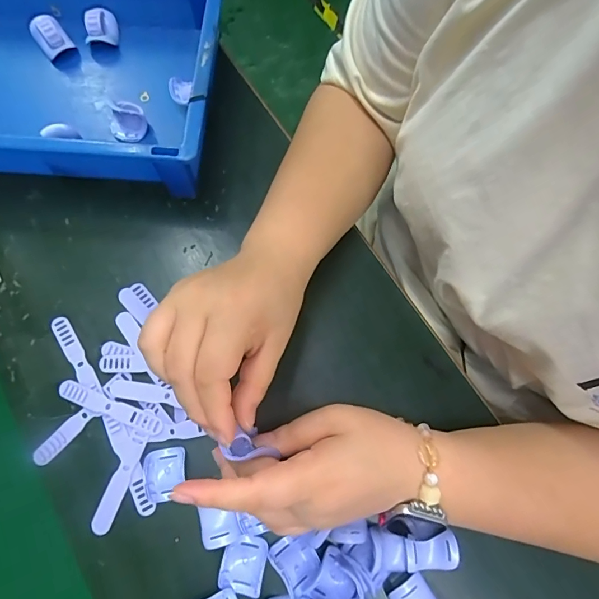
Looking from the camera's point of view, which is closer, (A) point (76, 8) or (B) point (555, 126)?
(B) point (555, 126)

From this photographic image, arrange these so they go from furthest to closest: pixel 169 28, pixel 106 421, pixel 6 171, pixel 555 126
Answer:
pixel 169 28 > pixel 6 171 > pixel 106 421 > pixel 555 126

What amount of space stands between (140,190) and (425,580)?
0.399 m

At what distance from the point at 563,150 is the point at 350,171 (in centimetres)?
15.5

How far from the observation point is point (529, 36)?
21.2 cm

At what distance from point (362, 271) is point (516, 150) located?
0.171m

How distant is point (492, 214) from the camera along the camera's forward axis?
0.251 m

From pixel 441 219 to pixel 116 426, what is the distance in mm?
289

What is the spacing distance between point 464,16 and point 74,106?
0.365 metres

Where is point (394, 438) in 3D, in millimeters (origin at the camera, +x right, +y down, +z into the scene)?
(60, 87, 263)

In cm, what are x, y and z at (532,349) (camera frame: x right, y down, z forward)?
(14.8, 3.1, 26.6)

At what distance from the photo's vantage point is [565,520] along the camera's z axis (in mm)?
276

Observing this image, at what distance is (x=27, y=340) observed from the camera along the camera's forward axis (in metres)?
0.360

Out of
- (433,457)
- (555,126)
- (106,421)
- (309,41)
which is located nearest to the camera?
(555,126)

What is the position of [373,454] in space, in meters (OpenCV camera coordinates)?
(0.044, 0.092, 0.250)

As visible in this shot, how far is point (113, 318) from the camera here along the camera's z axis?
0.364 metres

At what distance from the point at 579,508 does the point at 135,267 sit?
0.384m

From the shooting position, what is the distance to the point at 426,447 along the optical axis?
0.271m

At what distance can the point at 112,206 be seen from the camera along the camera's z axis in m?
0.393

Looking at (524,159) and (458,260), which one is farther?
(458,260)

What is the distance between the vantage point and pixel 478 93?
239 mm

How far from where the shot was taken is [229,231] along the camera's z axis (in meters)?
0.394
